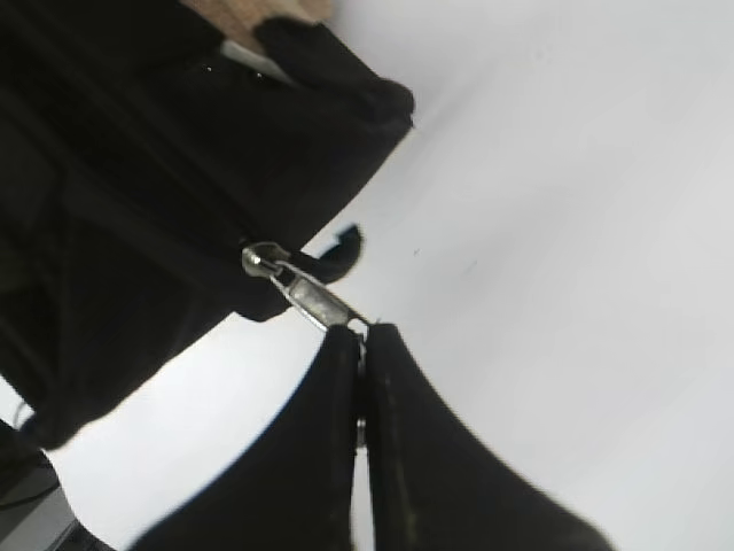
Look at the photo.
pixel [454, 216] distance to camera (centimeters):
31.4
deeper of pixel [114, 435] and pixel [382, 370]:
pixel [114, 435]
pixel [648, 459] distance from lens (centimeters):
35.2
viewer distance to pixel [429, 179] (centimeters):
31.0
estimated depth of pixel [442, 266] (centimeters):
31.8
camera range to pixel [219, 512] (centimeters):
6.0
